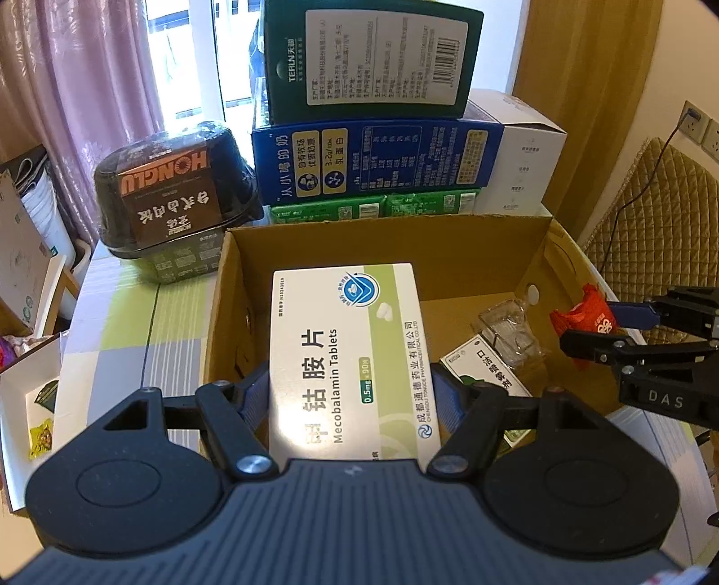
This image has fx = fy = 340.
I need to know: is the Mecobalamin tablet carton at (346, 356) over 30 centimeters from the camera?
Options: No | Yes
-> No
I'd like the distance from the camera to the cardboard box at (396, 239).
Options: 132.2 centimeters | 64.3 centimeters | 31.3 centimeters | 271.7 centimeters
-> 31.3 centimeters
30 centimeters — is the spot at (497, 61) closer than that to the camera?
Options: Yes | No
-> No
